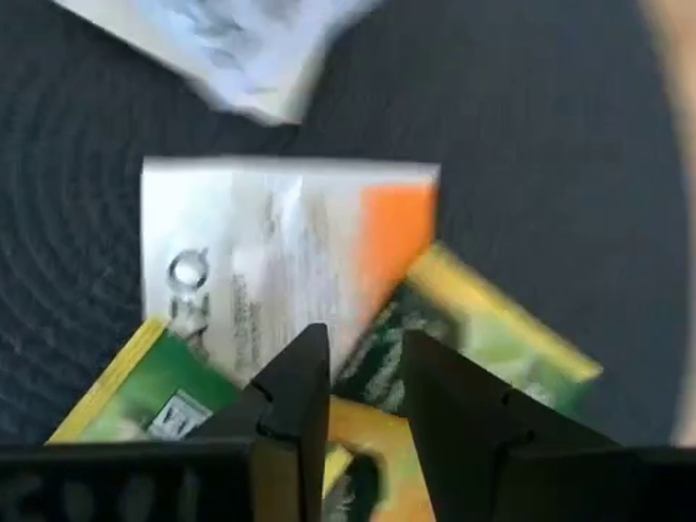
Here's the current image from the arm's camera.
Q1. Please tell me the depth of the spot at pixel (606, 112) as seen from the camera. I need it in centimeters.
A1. approx. 18.4 cm

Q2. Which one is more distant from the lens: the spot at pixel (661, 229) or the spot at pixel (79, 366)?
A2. the spot at pixel (661, 229)

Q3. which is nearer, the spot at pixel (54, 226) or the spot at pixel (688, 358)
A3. the spot at pixel (54, 226)

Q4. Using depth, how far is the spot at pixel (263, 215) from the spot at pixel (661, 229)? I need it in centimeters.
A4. approx. 16.0 cm

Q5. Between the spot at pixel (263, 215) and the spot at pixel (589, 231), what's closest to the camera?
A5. the spot at pixel (263, 215)

